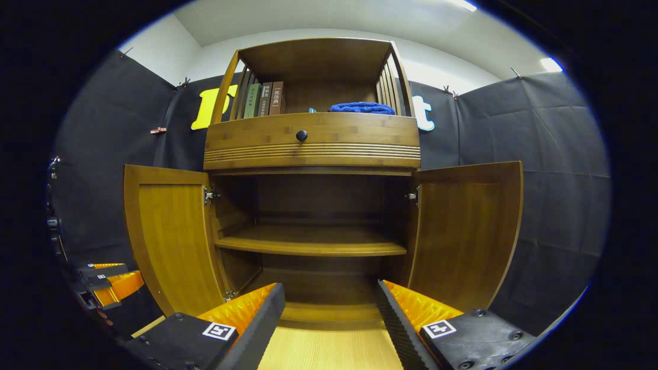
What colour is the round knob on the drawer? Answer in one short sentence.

The drawer knob is black.

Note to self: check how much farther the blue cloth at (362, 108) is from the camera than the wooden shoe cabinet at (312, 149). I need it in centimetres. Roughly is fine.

10

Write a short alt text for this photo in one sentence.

A fisheye view of a wooden cabinet with both doors open, with books and a blue cloth on top and gripper jaws in the foreground.

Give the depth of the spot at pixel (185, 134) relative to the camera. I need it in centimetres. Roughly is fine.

82

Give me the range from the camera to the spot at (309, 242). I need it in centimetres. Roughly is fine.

53

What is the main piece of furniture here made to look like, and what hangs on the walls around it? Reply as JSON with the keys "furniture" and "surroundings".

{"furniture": "wooden cabinet with open doors", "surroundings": "dark fabric or sheeting"}

